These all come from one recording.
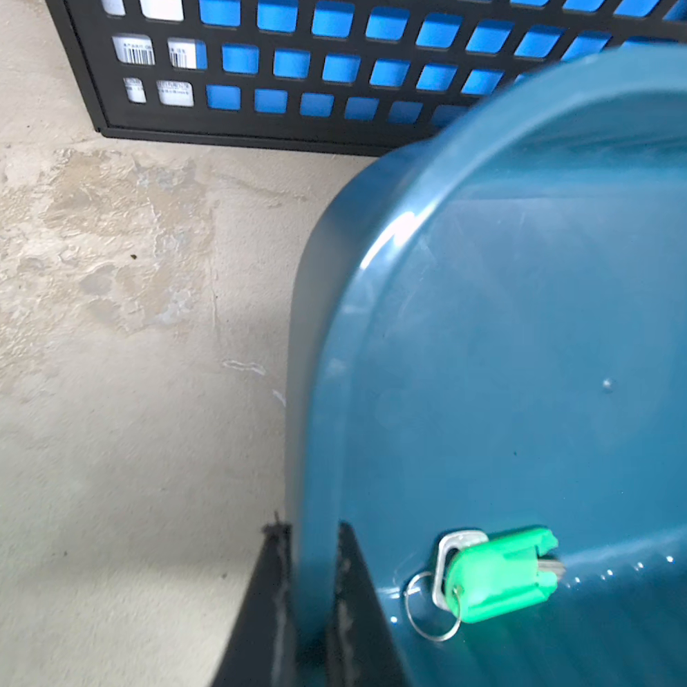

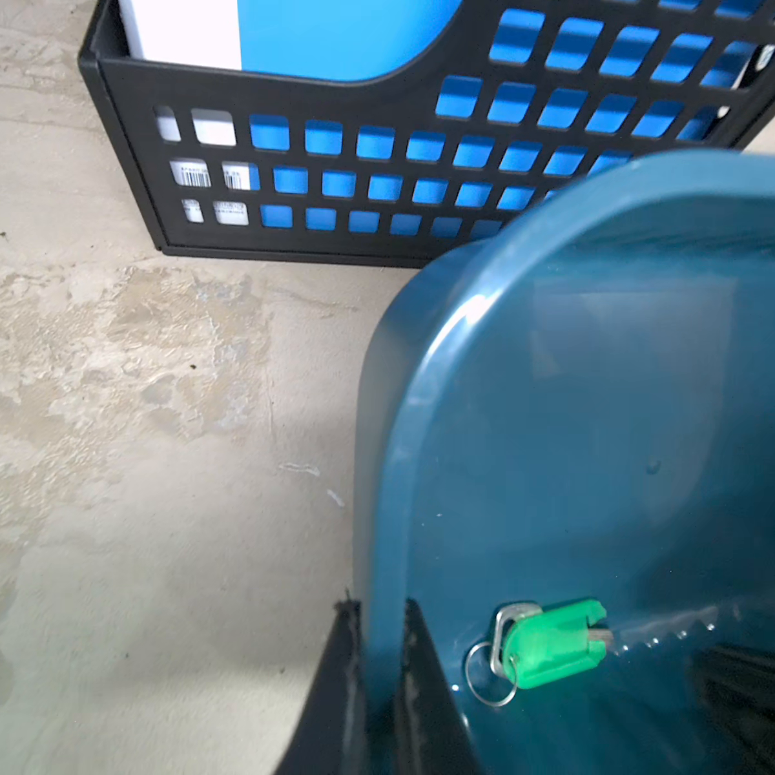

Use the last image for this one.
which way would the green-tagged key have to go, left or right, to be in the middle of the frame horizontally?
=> Left
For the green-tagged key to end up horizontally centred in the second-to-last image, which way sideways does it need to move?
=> Left
